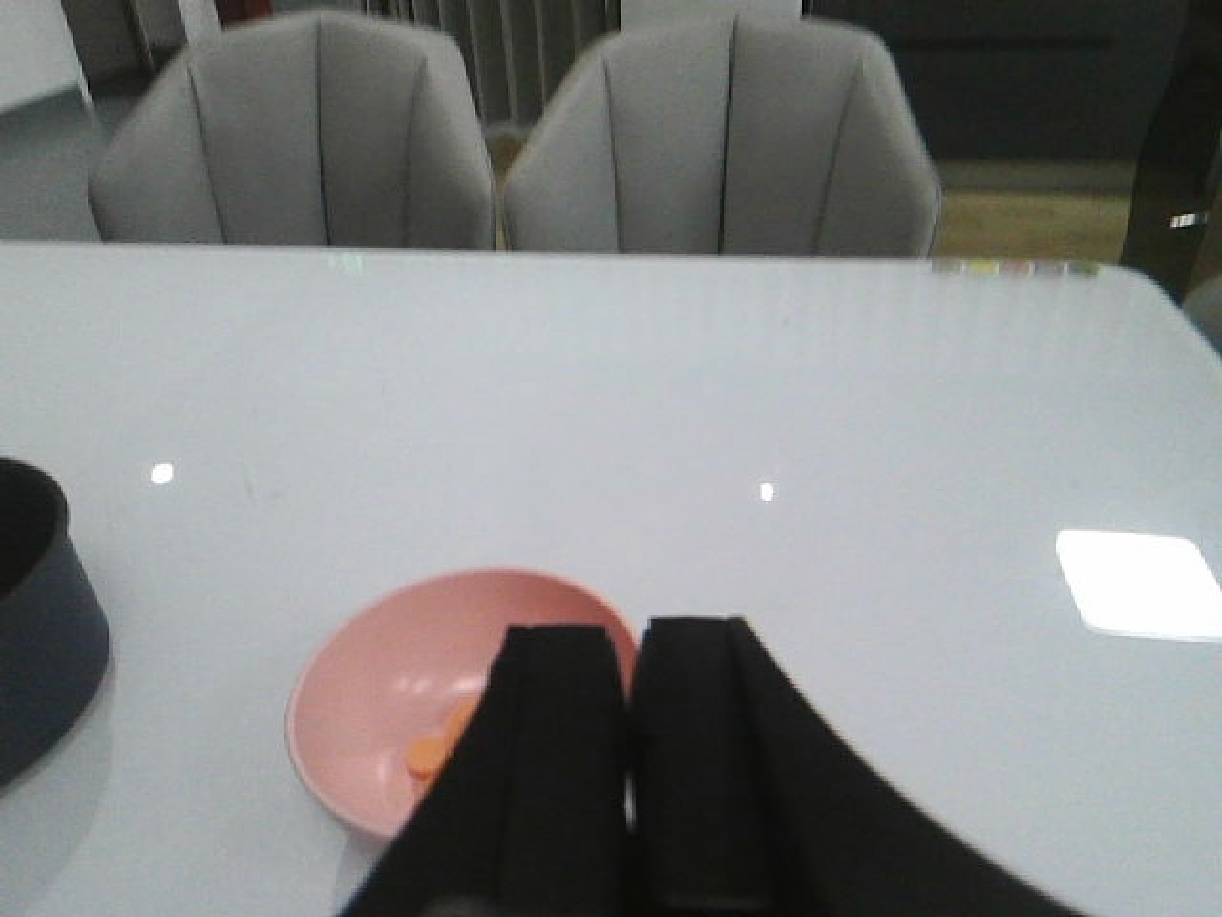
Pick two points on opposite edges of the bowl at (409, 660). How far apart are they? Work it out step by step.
Physical size ≈ 13.3 cm
Opposite edges: (300, 773), (584, 590)
Size in the image = √((584 − 300)² + (773 − 590)²) = 338 px
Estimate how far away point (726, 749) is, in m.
0.09
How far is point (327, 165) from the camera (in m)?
1.19
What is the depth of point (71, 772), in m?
0.41
